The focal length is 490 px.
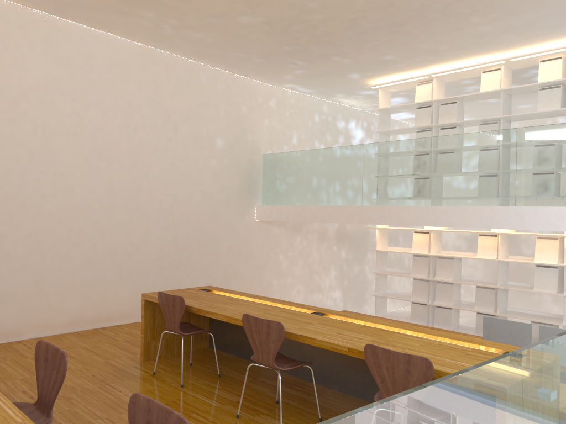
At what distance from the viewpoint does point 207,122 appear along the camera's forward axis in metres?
6.63

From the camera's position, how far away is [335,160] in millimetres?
6354

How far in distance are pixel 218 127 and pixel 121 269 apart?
2328 mm

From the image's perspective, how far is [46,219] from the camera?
5.18 m

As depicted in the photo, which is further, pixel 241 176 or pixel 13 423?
pixel 241 176

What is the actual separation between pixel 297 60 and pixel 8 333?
4550 millimetres

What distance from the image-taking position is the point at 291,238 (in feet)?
25.6

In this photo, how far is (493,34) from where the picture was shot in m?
5.22

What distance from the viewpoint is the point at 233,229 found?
6976mm

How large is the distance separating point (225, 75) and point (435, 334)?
4.94 m

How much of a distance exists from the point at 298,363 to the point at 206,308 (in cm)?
93

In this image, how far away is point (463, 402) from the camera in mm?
1832

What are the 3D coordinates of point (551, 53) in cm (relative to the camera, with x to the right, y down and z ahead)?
(304, -179, 555)

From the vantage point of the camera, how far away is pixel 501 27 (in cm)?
503

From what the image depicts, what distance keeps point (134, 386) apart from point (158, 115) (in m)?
3.49

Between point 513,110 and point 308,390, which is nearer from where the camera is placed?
point 308,390

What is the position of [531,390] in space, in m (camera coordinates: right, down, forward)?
(1.12, 0.81, 2.22)

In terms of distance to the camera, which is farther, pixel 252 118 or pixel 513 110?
pixel 513 110

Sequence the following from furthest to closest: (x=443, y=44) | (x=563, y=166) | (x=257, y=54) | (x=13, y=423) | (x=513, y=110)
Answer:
(x=513, y=110), (x=257, y=54), (x=443, y=44), (x=563, y=166), (x=13, y=423)

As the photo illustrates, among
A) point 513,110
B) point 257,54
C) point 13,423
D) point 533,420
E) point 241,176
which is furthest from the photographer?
point 513,110

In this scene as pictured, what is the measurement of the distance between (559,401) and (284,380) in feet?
6.85

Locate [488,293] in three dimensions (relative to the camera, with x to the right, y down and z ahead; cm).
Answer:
(256, 102, 610)

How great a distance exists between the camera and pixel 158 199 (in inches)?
241
